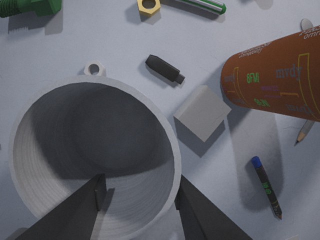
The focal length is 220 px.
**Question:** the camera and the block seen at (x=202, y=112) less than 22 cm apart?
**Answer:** Yes

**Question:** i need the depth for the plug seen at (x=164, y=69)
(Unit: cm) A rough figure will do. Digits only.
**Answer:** 19

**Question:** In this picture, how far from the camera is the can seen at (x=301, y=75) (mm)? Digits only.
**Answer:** 86

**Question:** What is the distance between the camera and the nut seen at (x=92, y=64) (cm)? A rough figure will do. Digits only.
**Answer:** 18

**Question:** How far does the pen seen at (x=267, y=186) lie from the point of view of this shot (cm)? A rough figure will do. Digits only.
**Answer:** 21

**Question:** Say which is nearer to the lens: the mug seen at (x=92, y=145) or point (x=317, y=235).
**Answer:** mug seen at (x=92, y=145)

